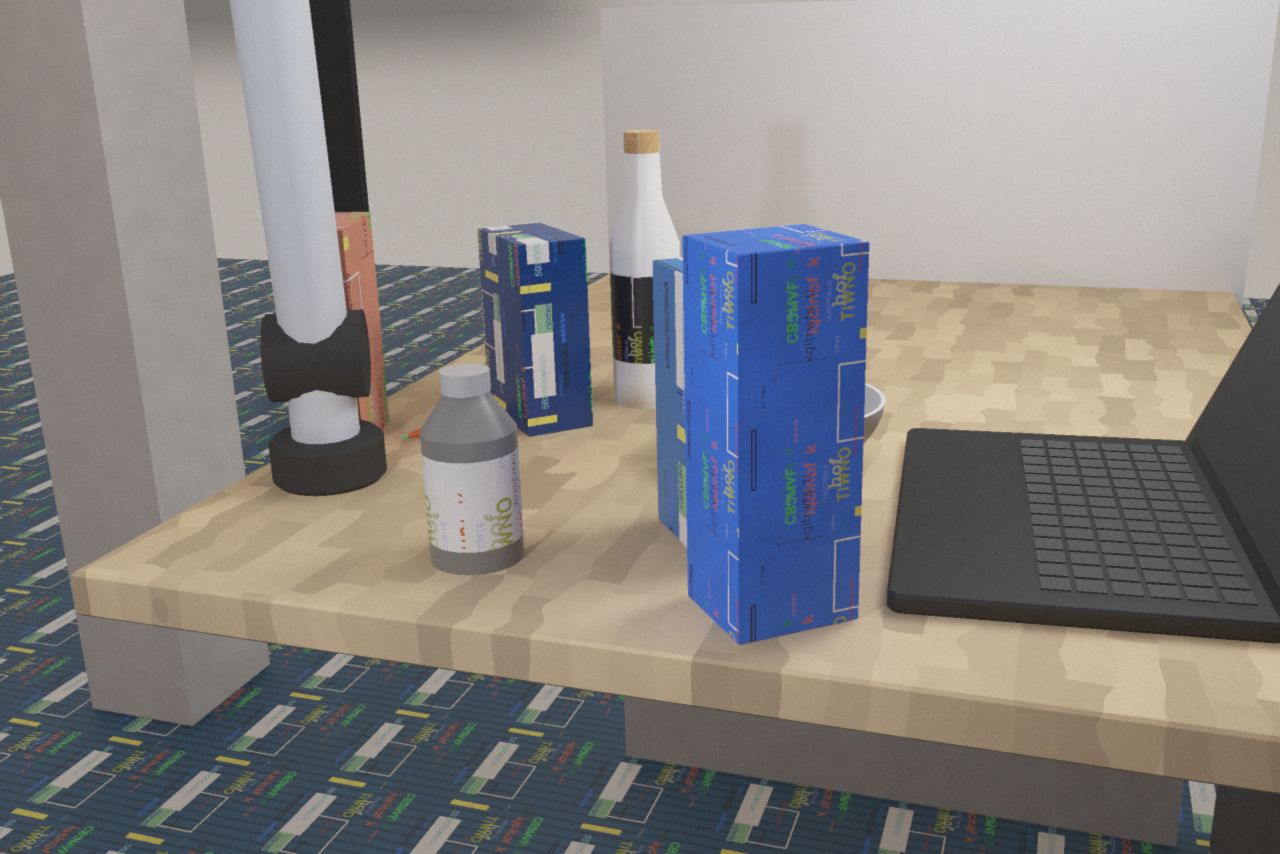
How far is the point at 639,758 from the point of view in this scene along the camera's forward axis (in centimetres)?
192.5

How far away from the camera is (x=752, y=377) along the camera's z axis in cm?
62.9

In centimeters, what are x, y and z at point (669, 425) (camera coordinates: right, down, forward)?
(1.9, -0.1, 79.8)

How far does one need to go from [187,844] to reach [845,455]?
1430mm

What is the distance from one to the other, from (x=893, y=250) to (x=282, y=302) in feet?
2.983

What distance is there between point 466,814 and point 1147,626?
4.335ft

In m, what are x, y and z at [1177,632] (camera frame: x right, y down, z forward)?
(0.284, 0.109, 0.667)

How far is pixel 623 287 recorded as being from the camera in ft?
3.470

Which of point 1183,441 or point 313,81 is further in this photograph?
point 1183,441

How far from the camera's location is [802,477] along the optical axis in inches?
25.85

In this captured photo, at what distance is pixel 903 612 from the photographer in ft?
2.298

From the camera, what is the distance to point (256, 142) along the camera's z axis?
0.820 metres

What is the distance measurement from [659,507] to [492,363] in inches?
11.58

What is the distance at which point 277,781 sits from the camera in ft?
6.206

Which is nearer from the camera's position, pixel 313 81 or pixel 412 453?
pixel 313 81

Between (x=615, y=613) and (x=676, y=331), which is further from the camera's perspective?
(x=676, y=331)

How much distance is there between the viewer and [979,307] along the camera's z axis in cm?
142.0
